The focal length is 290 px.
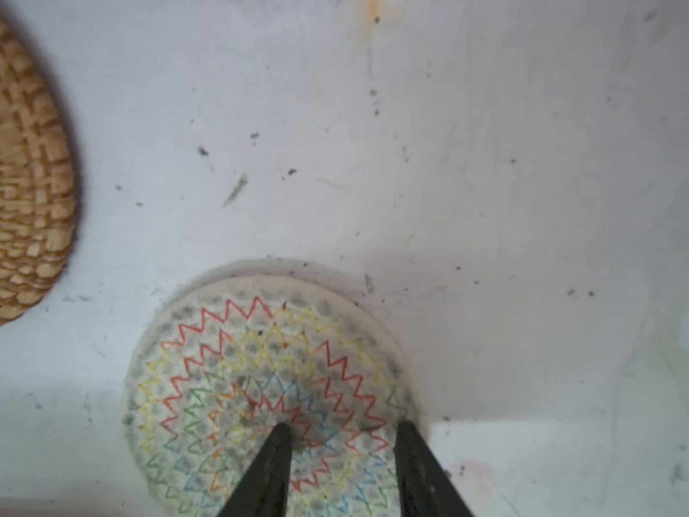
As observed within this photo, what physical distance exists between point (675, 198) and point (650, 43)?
3.9 centimetres

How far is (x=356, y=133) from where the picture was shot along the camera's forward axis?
0.279ft

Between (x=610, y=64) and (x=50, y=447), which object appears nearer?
(x=610, y=64)

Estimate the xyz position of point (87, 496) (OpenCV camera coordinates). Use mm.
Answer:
(-108, 93, 115)

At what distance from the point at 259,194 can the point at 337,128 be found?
0.029 metres

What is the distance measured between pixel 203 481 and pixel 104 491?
51 millimetres

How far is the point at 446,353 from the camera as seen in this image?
0.094m

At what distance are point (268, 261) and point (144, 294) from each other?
4.5cm

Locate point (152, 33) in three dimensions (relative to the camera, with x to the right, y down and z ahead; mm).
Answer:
(-54, -59, 84)

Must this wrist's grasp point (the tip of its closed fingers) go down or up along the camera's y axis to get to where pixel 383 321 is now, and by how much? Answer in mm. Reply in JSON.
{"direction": "up", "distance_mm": 36}

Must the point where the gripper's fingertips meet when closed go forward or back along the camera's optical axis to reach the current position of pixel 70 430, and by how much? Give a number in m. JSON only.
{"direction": "forward", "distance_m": 0.018}

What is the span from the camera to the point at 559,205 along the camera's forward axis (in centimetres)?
8.4

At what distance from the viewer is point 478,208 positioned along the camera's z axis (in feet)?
0.281

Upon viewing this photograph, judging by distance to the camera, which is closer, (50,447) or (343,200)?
(343,200)

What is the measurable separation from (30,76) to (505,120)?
0.134m

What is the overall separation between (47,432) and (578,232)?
201mm

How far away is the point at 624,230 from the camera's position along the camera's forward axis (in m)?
0.085

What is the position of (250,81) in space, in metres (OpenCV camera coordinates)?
(-0.027, -0.047, 0.084)

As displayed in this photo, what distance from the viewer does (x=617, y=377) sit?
9.3 cm

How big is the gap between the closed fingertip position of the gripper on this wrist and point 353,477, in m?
0.018

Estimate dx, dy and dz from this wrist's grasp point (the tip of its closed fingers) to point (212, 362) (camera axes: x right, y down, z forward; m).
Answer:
(-0.042, -0.023, 0.002)

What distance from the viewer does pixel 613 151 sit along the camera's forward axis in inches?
3.21

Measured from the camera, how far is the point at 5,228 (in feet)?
0.302

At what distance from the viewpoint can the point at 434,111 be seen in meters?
0.082
